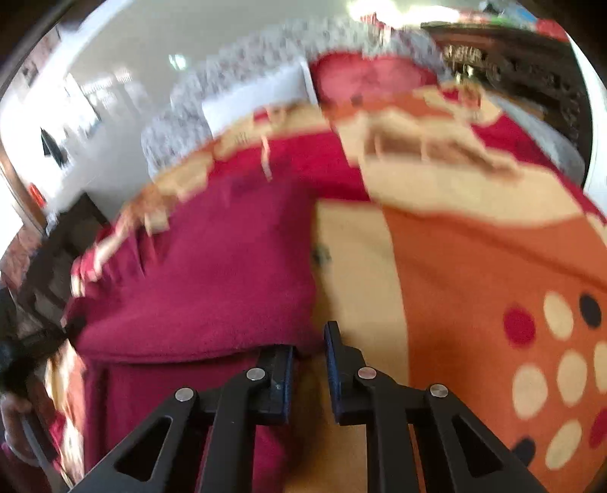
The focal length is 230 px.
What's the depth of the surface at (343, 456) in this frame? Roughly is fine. Around 105 mm.
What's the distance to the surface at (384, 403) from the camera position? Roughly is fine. Around 59 mm.
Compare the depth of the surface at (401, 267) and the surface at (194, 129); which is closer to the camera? The surface at (401, 267).
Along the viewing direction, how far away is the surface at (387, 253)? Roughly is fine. Around 173 mm.
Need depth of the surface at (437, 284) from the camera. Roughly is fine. Around 152 mm.
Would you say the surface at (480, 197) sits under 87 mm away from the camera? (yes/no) No.
